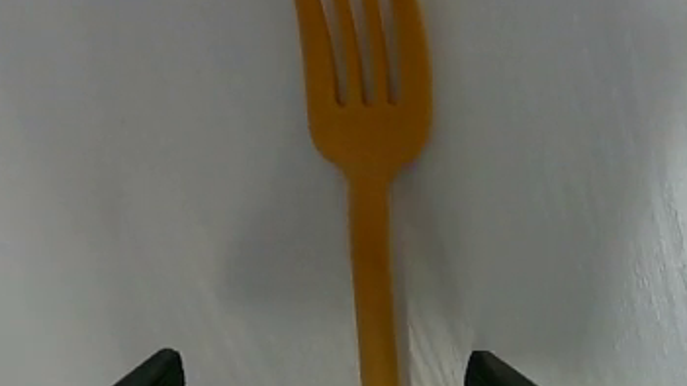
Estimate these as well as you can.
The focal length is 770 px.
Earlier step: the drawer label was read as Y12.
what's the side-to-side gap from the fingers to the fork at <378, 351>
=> right 1.1 cm
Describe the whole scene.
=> An orange fork lies on a plain, light grey surface with its tines pointing toward the top of the picture. The ends of the tines and the handle are cut off by the edges of the view. Two dark gripper tips show at the bottom, one on each side of the handle.
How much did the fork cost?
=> Can't tell from the photo.
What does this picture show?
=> It shows an orange fork lying on a pale grey surface, with two dark gripper tips at the bottom edge.
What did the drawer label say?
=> Y12
